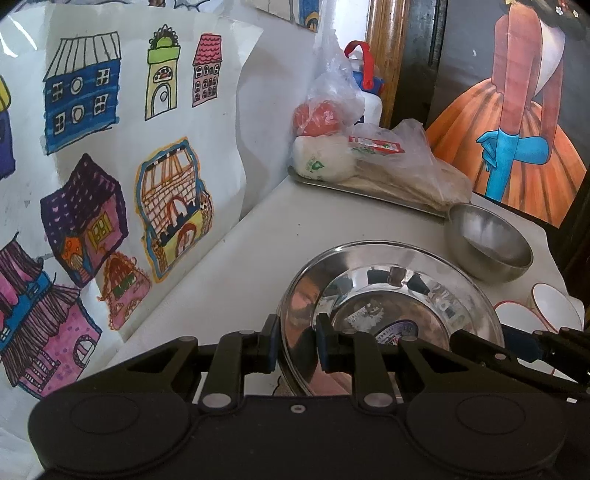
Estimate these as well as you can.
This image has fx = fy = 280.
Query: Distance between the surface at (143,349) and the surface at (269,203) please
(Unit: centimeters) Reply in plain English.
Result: Roughly 23.8 cm in a straight line.
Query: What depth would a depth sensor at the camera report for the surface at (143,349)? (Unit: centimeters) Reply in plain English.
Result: The surface at (143,349) sits about 18.0 cm away.
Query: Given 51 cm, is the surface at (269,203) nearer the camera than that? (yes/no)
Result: yes
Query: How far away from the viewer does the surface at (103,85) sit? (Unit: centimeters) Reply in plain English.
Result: The depth is 10.5 cm.
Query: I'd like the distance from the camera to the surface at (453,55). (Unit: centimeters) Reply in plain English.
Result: Its depth is about 50.7 cm.
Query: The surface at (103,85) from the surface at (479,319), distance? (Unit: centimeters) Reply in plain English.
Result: I'd say 29.0 cm.
